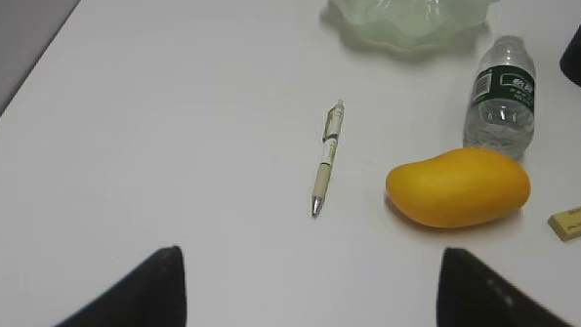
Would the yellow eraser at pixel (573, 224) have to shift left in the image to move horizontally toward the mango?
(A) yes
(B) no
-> A
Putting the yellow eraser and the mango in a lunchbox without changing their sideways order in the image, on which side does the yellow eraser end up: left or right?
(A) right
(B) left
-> A
